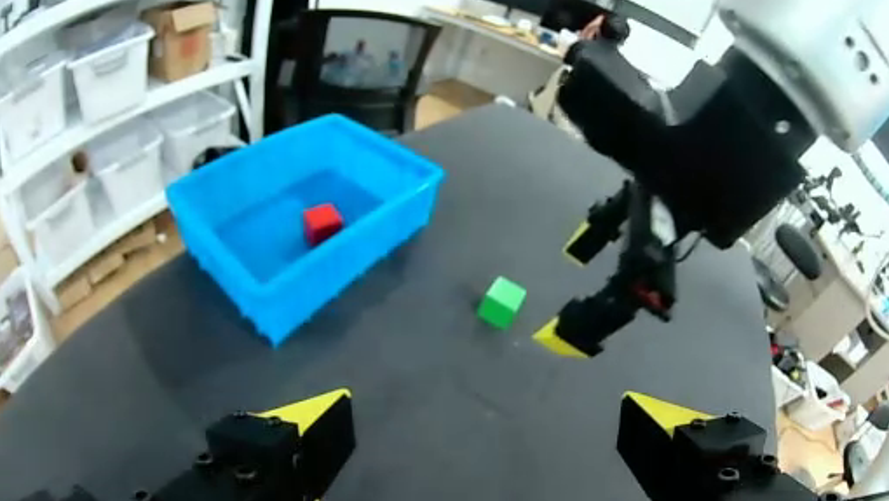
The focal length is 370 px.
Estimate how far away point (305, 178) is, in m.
0.392
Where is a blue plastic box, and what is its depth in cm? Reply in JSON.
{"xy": [239, 208], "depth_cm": 31.6}
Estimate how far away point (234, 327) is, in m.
0.242
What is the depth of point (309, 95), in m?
1.007
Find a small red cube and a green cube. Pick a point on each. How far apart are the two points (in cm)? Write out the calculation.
Small red cube: pixel (321, 219), depth ≈ 31.5 cm
Green cube: pixel (499, 306), depth ≈ 32.1 cm
Gap across the image ≈ 18.2 cm
Depth gap = 32.1 - 31.5 = 0.6 cm
Straight-line distance = √(gap across the image² + depth gap²) = √(18.2² + 0.6²) = 18.2 cm
